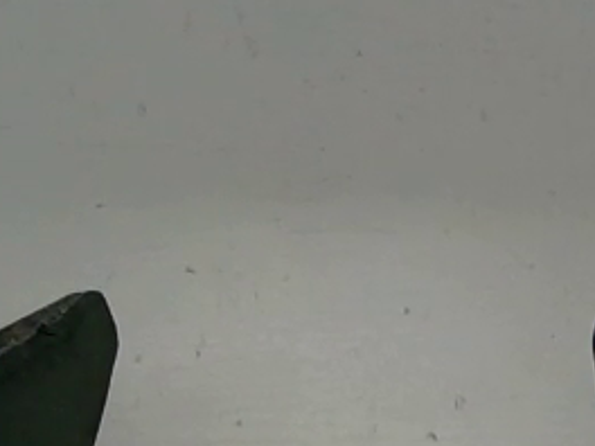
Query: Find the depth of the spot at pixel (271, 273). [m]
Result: 0.384 m
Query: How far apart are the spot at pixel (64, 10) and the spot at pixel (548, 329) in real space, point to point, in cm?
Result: 27.0 cm
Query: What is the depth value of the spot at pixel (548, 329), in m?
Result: 0.396 m
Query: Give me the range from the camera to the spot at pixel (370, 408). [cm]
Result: 36.4 cm
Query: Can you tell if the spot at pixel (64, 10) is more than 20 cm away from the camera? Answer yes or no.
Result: yes
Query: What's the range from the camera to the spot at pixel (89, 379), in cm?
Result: 14.5 cm
